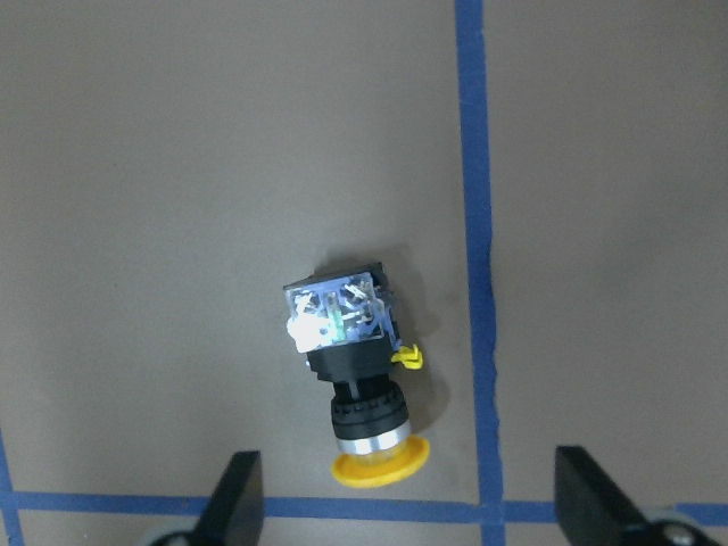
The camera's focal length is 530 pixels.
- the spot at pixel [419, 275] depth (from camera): 21.2 centimeters.
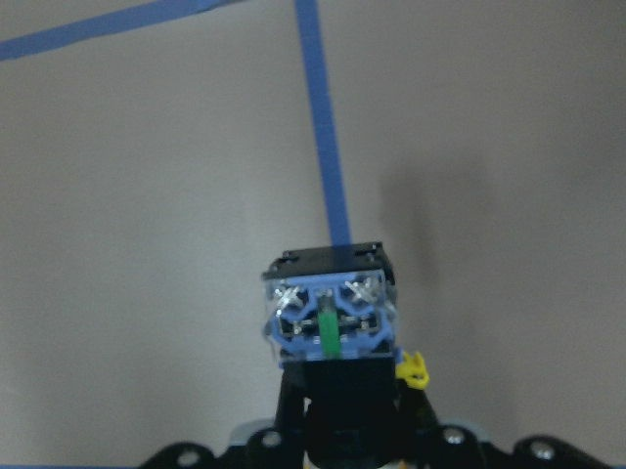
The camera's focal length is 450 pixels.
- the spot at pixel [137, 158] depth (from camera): 23.3 centimeters.
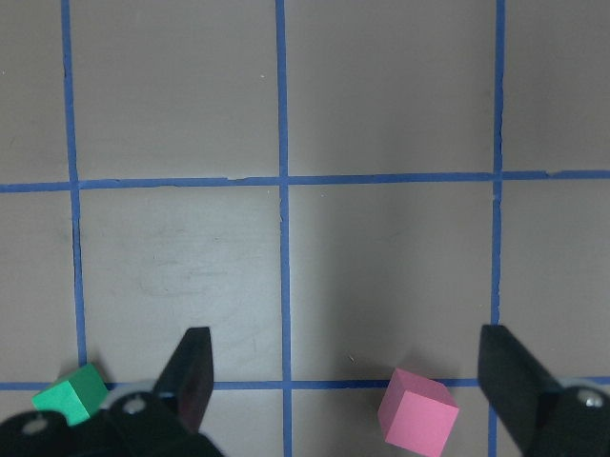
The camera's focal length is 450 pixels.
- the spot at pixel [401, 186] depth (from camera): 50.2 centimeters.
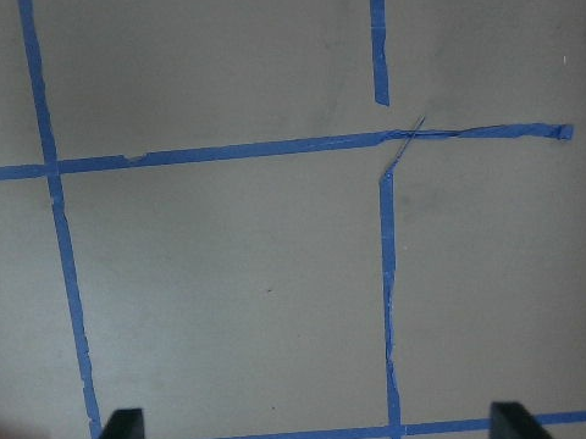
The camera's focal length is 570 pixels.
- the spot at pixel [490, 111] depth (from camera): 40.8 centimeters.
